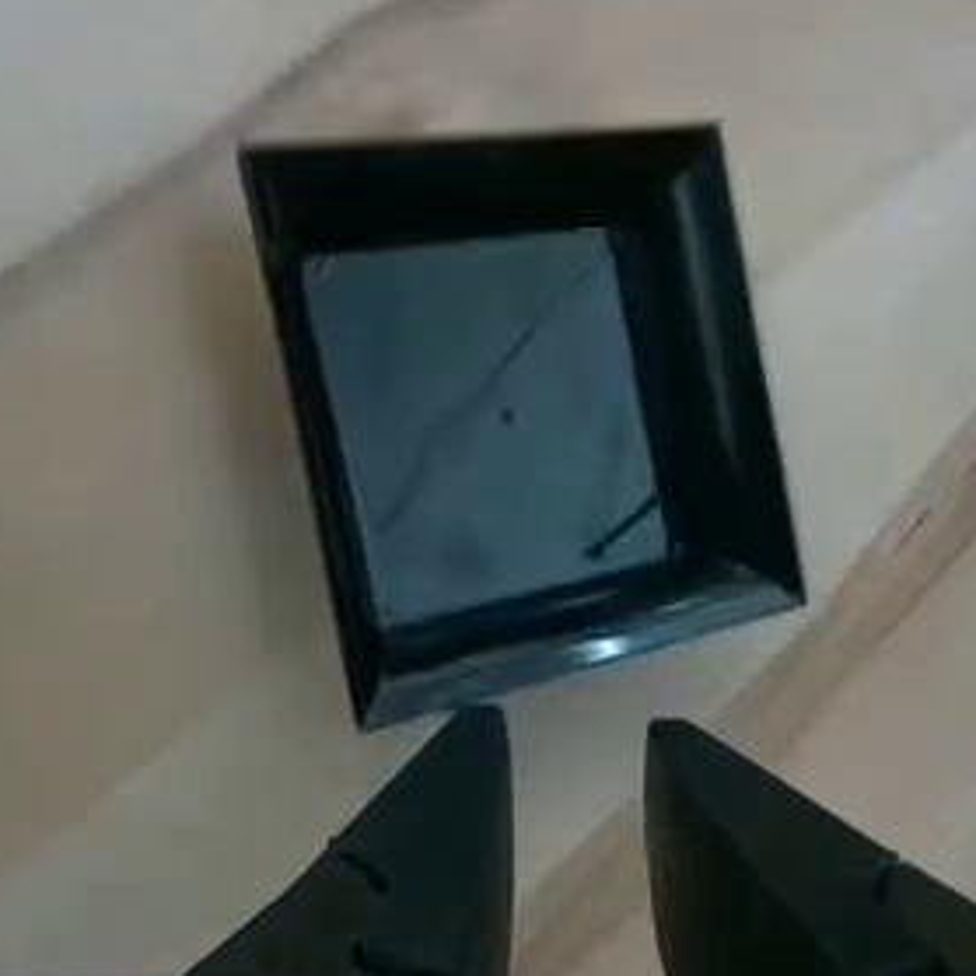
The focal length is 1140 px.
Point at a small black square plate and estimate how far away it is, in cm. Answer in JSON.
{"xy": [505, 271], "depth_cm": 14.3}
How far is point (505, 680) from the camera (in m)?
0.13
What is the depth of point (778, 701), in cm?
16.3
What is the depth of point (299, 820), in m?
0.13
